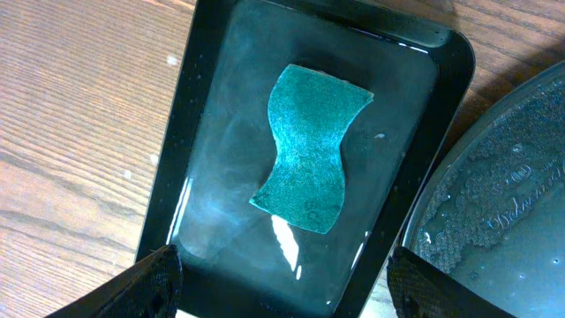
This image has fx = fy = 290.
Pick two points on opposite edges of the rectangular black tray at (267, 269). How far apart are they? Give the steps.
Physical size ~ 19.4 cm
Edge pixels: (167, 131), (417, 193)
Size in the image = sqrt((417 - 167)**2 + (193 - 131)**2) = 258 px
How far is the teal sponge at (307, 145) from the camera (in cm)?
22.0
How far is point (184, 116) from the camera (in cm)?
22.7
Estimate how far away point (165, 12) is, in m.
0.242
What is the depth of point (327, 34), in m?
0.223
